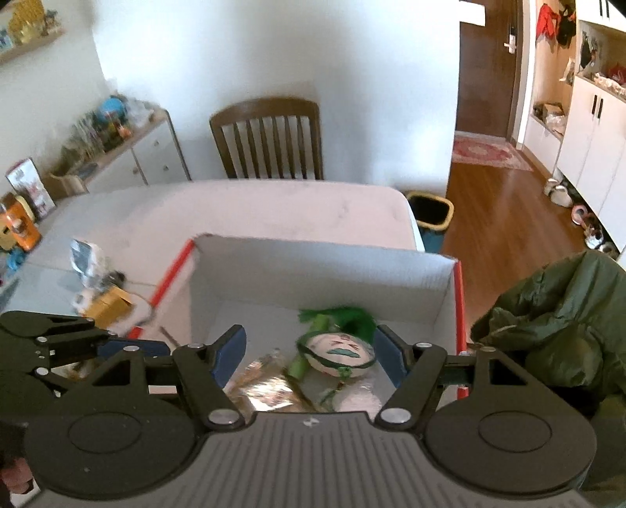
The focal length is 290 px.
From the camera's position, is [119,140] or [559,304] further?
[119,140]

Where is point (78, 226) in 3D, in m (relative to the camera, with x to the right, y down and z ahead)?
(-0.629, -0.095, 0.611)

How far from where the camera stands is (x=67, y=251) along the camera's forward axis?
0.54 metres

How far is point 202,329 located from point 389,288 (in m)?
0.23

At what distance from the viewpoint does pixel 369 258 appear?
0.27 m

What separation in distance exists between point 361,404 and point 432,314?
13.0 cm

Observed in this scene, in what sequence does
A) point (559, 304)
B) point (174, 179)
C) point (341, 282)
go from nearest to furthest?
1. point (341, 282)
2. point (559, 304)
3. point (174, 179)

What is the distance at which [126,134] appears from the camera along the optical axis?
3.343 ft

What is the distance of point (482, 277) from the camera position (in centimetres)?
128.2

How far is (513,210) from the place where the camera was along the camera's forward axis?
1590 mm

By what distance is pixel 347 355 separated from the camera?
249 mm

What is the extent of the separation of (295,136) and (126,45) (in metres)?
0.98

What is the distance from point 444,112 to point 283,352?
3.724ft

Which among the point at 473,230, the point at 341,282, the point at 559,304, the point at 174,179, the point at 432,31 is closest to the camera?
the point at 341,282

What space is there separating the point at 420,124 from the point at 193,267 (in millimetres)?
1106

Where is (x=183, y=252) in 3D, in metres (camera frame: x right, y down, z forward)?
(-0.138, -0.010, 0.300)

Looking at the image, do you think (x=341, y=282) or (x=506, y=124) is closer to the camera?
(x=341, y=282)

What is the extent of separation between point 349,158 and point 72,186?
44.85 inches

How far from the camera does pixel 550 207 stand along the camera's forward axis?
1.57 meters

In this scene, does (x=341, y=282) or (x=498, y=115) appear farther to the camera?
(x=498, y=115)

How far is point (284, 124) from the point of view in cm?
107.7

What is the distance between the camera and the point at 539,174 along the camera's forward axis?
1.86 meters

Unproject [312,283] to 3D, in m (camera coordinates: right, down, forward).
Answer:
(0.003, 0.024, 0.318)
